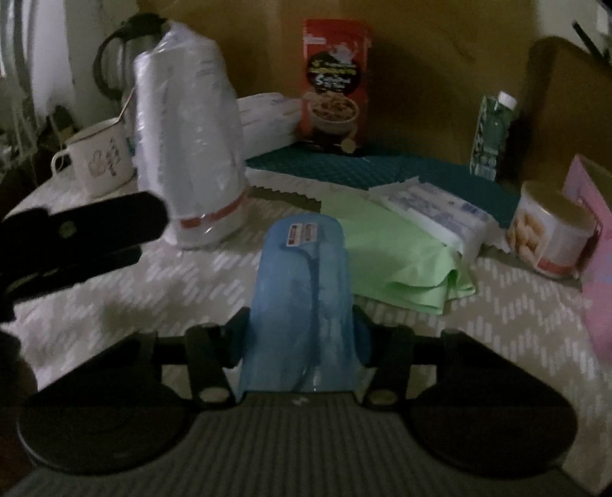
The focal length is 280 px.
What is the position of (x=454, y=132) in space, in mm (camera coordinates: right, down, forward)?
(212, -168, 340)

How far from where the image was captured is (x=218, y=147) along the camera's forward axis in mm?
178

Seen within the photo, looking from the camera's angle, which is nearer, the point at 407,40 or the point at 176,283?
the point at 176,283

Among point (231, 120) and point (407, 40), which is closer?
point (231, 120)

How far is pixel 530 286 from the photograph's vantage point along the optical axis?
6.96 inches

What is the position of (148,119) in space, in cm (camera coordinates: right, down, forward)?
(-10.2, -8.5, 14.9)

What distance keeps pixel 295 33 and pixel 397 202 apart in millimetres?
325

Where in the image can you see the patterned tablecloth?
(127, 291)

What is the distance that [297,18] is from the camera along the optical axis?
1.061 feet

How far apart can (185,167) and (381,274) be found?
0.153m

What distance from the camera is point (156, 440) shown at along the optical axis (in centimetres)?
4.1

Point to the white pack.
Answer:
[440,214]

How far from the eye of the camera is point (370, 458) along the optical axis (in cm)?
4.0

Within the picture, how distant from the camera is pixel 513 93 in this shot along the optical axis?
0.873 feet

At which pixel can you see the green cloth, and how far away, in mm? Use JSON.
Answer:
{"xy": [398, 260], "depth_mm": 195}

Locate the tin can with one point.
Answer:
(550, 229)

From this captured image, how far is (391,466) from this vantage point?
1.49 inches

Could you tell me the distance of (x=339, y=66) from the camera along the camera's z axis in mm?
282

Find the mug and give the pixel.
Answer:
(99,160)

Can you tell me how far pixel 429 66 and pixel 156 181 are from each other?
0.366 m

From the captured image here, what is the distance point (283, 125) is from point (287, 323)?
299 mm

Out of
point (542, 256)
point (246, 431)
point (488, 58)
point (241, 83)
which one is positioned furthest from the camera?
point (241, 83)
